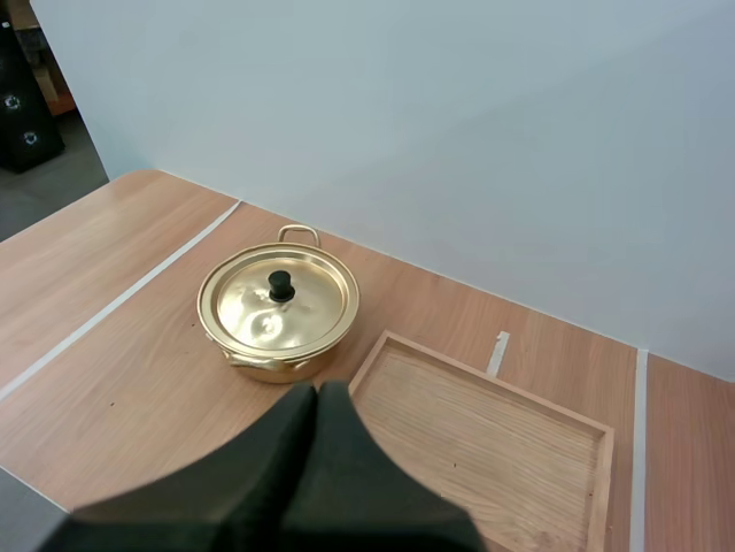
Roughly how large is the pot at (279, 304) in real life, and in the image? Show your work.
True span ~ 16.5 cm
Edge pixels: (238, 253), (326, 363)
Span in pixels = sqrt((326 - 238)**2 + (363 - 253)**2) = 141 px
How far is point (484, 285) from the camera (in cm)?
60.7
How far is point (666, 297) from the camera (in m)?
0.498
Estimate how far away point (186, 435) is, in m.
0.435
